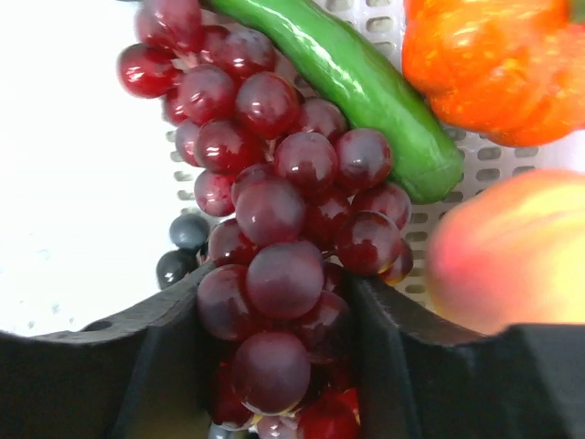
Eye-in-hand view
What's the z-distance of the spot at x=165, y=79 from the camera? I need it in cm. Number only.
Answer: 13.3
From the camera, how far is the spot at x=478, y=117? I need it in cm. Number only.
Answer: 11.5
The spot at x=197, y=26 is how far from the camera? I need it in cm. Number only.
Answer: 12.7
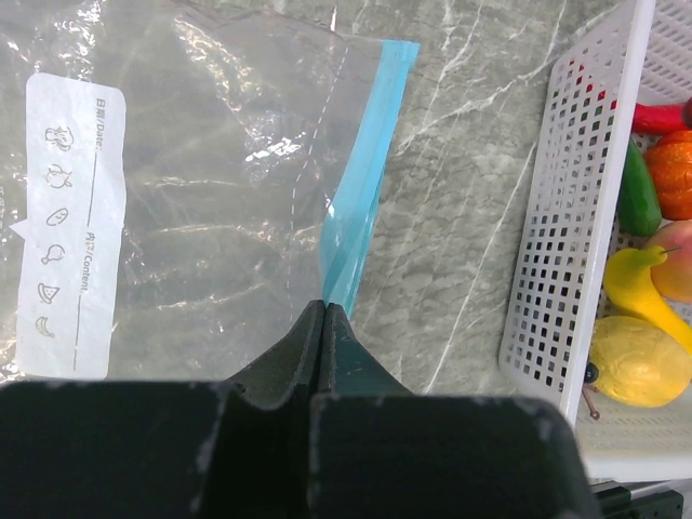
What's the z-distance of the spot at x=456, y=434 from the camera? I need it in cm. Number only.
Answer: 3.1
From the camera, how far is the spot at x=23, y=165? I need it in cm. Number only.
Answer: 22.9
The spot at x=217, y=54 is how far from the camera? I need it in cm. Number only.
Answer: 26.1
